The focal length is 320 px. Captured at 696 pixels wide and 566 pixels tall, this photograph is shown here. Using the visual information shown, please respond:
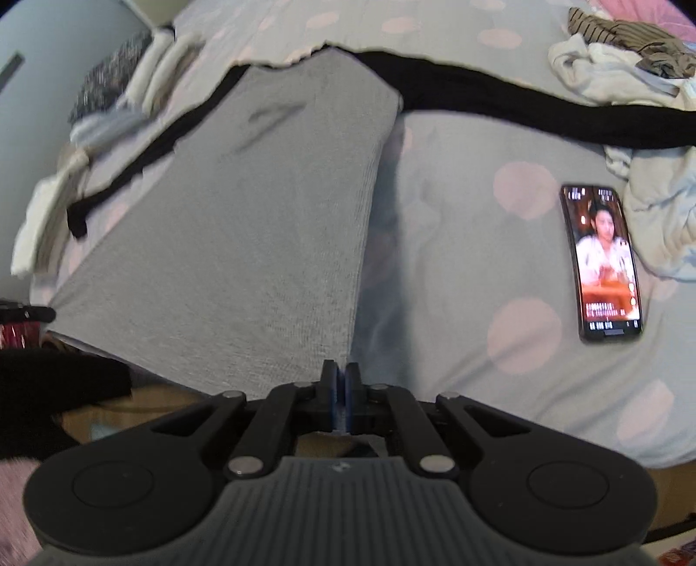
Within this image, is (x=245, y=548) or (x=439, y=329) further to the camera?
(x=439, y=329)

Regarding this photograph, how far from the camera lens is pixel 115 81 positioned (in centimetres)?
44.9

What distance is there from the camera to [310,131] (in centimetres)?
32.9

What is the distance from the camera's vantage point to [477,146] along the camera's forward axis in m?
0.309

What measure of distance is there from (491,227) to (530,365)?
0.132 metres

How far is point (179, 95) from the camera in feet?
1.803

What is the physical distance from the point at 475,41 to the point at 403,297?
1.380ft

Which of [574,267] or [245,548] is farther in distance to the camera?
[574,267]

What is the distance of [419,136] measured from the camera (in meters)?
0.335

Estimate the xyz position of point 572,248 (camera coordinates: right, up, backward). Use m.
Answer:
(0.212, 0.038, -0.244)

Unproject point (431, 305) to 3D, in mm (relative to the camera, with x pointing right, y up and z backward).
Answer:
(78, -14, -281)

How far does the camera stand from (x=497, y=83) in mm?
315

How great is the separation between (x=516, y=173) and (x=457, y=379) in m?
0.215

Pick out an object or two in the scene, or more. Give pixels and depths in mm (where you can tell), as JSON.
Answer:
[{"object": "lit phone", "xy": [604, 261], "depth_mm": 228}, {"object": "grey garment", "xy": [260, 227]}]

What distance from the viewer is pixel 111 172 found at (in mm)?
553

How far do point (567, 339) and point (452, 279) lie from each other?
0.122m

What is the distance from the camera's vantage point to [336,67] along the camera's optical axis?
0.390 meters

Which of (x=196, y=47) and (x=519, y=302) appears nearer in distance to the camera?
(x=519, y=302)
